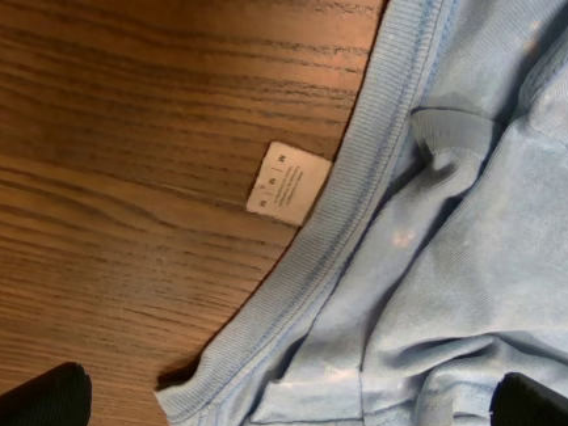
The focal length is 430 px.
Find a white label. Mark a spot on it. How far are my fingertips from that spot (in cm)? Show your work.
Where the fingertips would meet: at (289, 387), depth ≈ 9.5 cm
White label: at (294, 169), depth ≈ 14.9 cm
Ahead = object depth - fingertip depth = 14.9 - 9.5 = 5.4 cm
Right of the fingertips ≈ 0.1 cm
Down from the fingertips ≈ -5.7 cm
Straight-line distance = √(ahead² + right² + down²) = √(5.4² + 0.1² + (-5.7)²) = 7.9 cm
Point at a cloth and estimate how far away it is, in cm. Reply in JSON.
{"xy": [500, 251], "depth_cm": 16.5}
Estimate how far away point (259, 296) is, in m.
0.172
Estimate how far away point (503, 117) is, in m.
0.145
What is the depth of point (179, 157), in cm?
14.4
